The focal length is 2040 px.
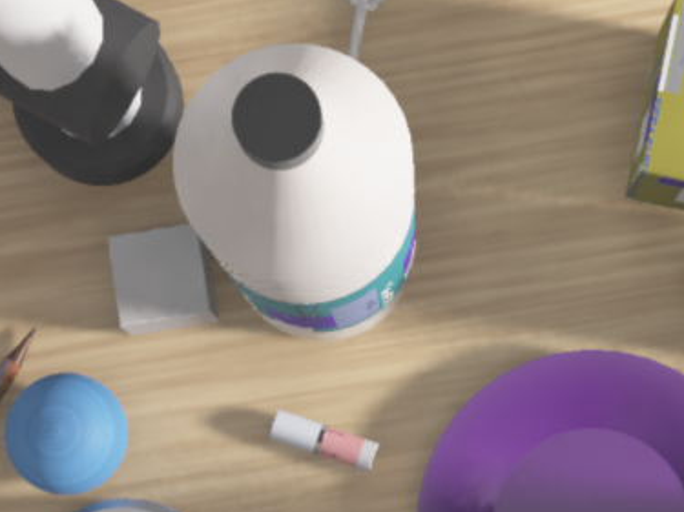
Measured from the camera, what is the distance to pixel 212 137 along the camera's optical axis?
717 millimetres

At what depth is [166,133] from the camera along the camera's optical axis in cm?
96.0

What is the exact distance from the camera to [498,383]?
950 mm

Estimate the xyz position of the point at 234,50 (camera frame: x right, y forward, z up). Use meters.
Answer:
(-0.052, 0.995, 0.100)

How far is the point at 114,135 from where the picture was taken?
3.135ft

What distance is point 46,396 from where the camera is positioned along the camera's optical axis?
92.4cm

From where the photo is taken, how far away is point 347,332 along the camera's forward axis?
953 millimetres

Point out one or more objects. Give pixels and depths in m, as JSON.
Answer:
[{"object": "box", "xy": [683, 102], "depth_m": 0.909}, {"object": "battery", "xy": [323, 440], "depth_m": 0.953}]

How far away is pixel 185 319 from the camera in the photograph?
0.949 m

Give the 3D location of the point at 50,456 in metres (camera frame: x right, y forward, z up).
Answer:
(-0.131, 0.917, -0.090)

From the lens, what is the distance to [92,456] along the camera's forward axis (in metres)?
0.921
